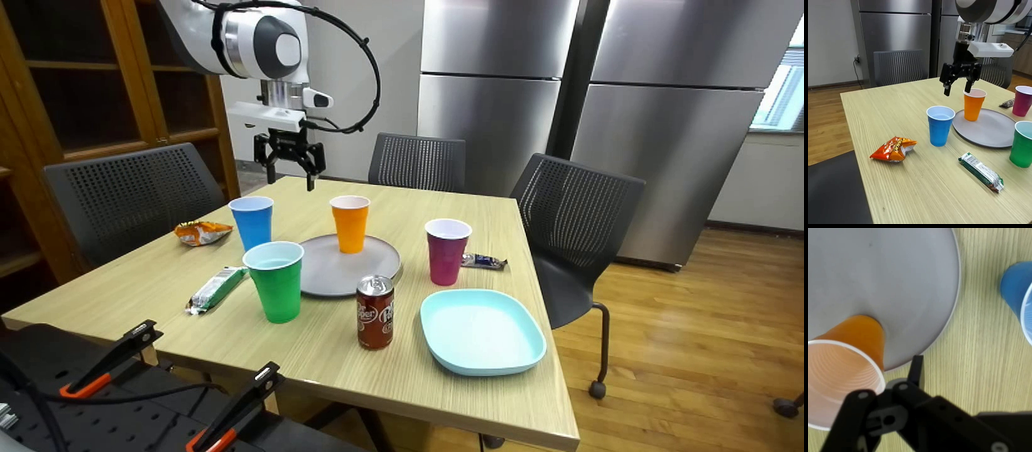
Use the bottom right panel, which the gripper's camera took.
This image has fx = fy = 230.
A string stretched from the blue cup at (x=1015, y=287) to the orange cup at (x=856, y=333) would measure 159 millimeters.
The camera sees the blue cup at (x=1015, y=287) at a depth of 214 millimeters.
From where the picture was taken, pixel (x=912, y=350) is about 323 millimeters away.
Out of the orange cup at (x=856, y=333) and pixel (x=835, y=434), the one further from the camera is the orange cup at (x=856, y=333).
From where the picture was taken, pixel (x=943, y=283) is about 289 millimeters away.
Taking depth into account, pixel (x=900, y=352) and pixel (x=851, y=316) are 79 millimeters apart.
